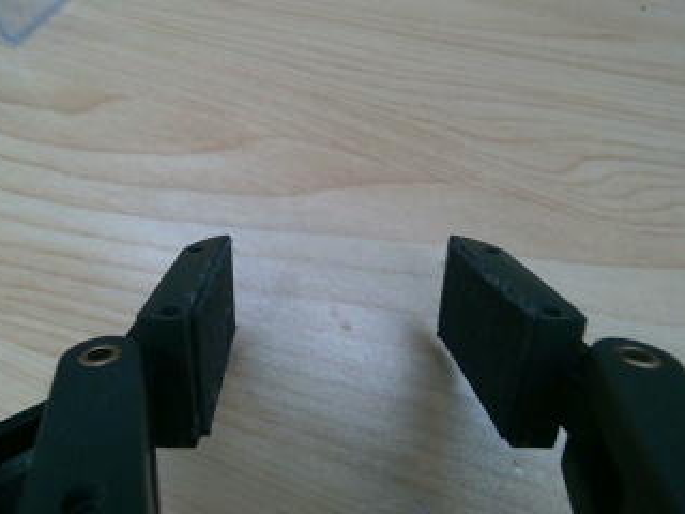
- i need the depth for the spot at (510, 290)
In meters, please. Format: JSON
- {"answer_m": 0.079}
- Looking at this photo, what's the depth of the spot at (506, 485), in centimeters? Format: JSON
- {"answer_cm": 10.2}
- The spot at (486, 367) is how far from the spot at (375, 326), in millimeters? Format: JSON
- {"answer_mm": 38}
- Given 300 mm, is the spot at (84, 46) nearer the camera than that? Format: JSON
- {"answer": true}
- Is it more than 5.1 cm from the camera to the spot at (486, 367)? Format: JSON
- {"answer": true}
